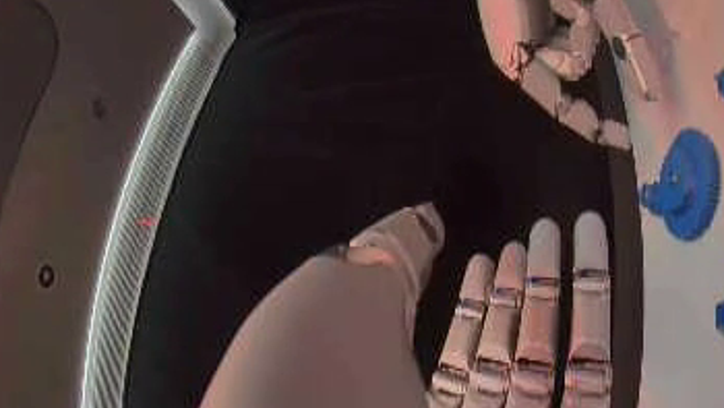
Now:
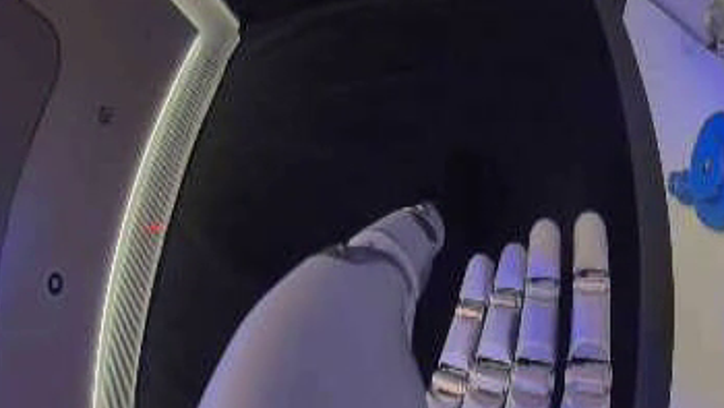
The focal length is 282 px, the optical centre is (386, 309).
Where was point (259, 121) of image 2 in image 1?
[253, 120]
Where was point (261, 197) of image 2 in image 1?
[254, 197]
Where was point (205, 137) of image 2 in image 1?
[199, 134]
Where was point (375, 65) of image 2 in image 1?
[369, 70]
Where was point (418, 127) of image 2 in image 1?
[410, 133]
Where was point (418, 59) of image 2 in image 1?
[412, 65]
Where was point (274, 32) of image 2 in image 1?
[270, 31]
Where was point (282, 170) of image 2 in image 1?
[275, 171]
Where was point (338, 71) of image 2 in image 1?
[332, 74]
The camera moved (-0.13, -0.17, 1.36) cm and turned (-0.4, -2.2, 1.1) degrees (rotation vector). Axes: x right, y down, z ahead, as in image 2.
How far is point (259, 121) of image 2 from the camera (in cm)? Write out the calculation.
In image 1: (253, 120)
Lens distortion: too large to triangulate
Depth ≈ 86.8 cm
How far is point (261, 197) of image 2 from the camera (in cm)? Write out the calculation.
In image 1: (254, 197)
Lens distortion: too large to triangulate
Depth ≈ 76.8 cm
